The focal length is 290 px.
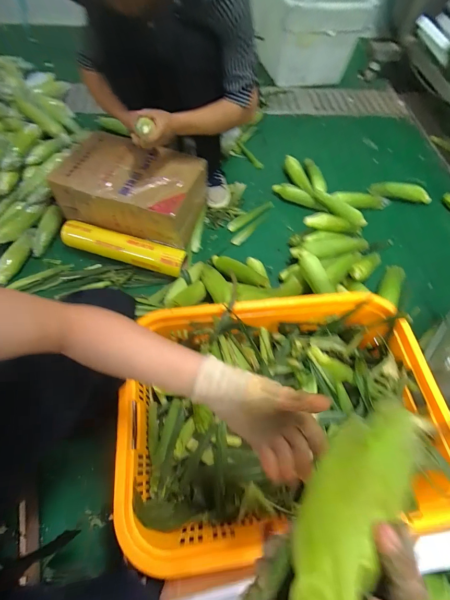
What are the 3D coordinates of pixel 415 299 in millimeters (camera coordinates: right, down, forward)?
(674, -1, 1028)

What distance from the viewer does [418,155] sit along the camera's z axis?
1453 millimetres

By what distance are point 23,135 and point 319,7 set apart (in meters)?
1.430

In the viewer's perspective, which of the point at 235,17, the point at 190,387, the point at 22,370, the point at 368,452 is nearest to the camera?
the point at 368,452

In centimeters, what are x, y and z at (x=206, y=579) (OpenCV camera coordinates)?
(-2.6, 39.2, 40.7)

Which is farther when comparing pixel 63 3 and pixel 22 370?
pixel 63 3

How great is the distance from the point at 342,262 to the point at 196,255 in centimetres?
50.6

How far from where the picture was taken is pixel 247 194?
123.0 cm

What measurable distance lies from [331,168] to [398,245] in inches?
28.06

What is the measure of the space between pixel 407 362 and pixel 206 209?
2.894ft

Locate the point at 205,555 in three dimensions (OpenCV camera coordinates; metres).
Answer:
(-0.029, 0.375, 0.427)

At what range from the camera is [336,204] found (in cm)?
117.4

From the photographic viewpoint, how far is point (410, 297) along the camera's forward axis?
102.8 cm

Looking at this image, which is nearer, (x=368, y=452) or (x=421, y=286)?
(x=368, y=452)

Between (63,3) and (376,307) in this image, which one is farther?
(63,3)

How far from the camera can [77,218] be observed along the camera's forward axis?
3.385ft

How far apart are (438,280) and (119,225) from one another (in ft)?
3.725

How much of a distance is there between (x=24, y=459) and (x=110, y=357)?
515 millimetres

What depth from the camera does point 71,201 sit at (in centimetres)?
96.7

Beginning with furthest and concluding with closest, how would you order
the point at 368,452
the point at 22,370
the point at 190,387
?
the point at 22,370 > the point at 190,387 > the point at 368,452

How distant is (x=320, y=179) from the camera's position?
1.235 m

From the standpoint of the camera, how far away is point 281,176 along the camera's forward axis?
1270 mm

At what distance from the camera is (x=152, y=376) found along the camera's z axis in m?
0.359
